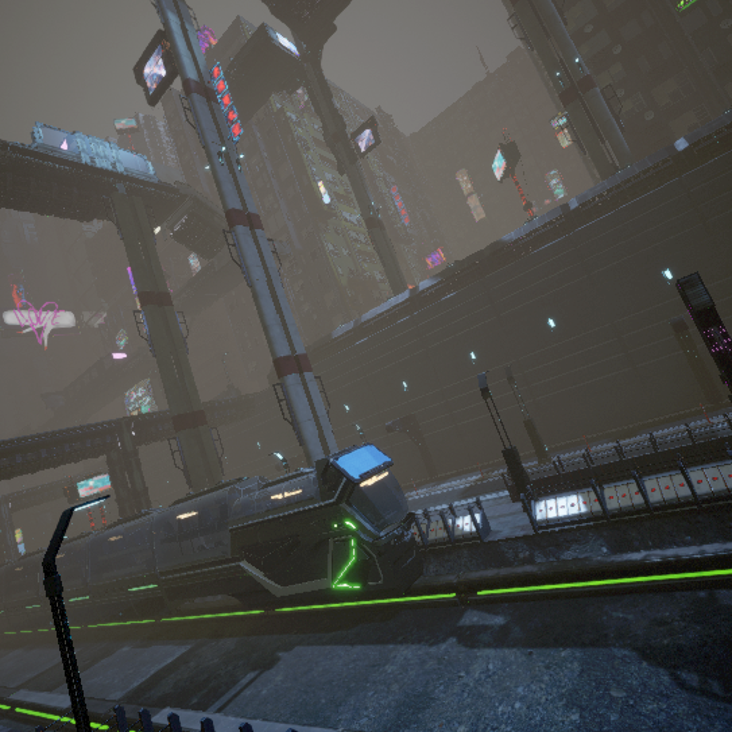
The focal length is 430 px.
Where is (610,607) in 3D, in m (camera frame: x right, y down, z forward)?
(6.18, 6.07, 11.22)

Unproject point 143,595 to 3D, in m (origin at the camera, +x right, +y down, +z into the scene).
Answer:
(-11.69, 11.96, 23.45)

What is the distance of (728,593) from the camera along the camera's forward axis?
10.1 m

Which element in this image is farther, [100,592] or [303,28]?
[303,28]

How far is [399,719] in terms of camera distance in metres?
10.2

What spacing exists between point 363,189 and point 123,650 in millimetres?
36919

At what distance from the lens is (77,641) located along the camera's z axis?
1133 inches

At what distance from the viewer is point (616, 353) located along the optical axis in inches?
1008

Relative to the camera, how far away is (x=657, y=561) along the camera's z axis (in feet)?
36.3

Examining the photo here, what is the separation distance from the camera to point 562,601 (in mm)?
12257

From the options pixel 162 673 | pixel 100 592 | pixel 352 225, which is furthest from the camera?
pixel 352 225

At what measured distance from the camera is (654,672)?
871 cm

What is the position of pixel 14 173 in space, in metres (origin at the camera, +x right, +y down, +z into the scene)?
(-23.68, -13.04, 28.55)

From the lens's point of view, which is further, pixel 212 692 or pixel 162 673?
pixel 162 673

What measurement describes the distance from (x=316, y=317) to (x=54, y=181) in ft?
89.4

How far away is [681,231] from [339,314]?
114ft

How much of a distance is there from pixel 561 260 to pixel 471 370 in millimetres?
9323

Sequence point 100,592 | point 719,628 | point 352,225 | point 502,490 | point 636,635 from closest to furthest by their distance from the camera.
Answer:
1. point 719,628
2. point 636,635
3. point 502,490
4. point 100,592
5. point 352,225

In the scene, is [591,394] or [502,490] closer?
[502,490]

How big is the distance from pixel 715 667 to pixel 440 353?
2448cm

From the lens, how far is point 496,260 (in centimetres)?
2919

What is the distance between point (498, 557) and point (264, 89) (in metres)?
47.6

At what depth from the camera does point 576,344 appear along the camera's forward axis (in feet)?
87.2
